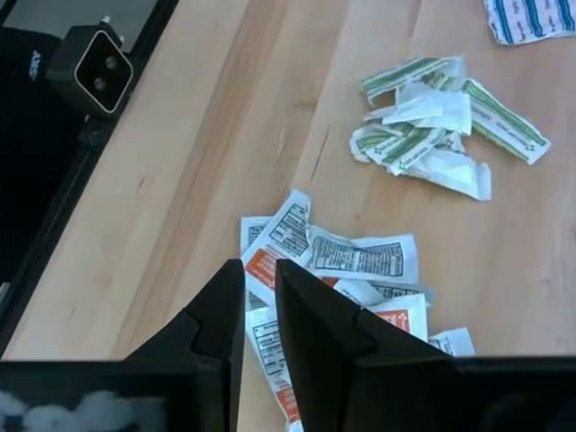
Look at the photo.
Query: What horizontal-and-vertical displacement aligns the gripper with the white packet at x=453, y=341?
Result: Move the gripper 91 millimeters right and 62 millimeters down.
Query: Is the gripper going to be short of the white packet at x=453, y=341 even after moving 30 millimeters in the direction it points? True or false?
Result: True.
Query: Along the tool's pointing axis, how far past the tip is the orange-printed packet at x=279, y=244?
Result: 100 millimeters forward.
Query: am i left of the orange-printed packet at x=279, y=244
True or false?
Result: True.
